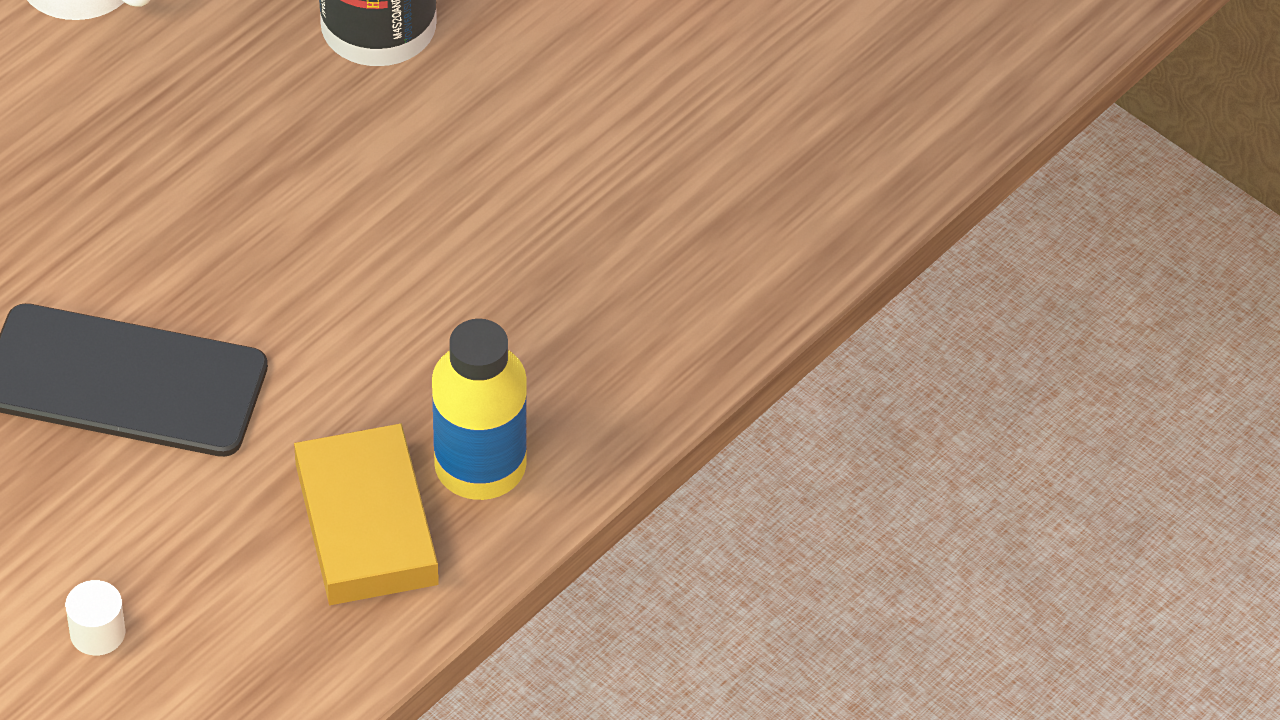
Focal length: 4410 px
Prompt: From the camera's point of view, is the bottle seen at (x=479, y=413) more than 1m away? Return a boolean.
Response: True

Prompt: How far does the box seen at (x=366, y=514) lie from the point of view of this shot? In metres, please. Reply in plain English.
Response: The box seen at (x=366, y=514) lies at roughly 2.29m from the camera.

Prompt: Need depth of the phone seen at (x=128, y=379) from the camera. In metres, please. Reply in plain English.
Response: In camera coordinates, the phone seen at (x=128, y=379) has a depth of 2.35m.

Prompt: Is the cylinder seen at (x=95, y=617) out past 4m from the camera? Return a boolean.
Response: False

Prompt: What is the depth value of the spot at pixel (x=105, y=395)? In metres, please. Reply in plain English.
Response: In camera coordinates, the spot at pixel (x=105, y=395) has a depth of 2.34m.

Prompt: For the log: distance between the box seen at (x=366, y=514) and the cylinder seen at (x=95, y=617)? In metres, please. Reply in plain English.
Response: Going straight from the box seen at (x=366, y=514) to the cylinder seen at (x=95, y=617) covers 0.15m.

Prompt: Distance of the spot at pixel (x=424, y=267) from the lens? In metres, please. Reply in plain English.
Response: Along the camera's viewing axis, the spot at pixel (x=424, y=267) is 2.41m out.

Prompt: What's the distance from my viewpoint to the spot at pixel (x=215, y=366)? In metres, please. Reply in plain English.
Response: Measured from the camera, the spot at pixel (x=215, y=366) is 2.36m away.

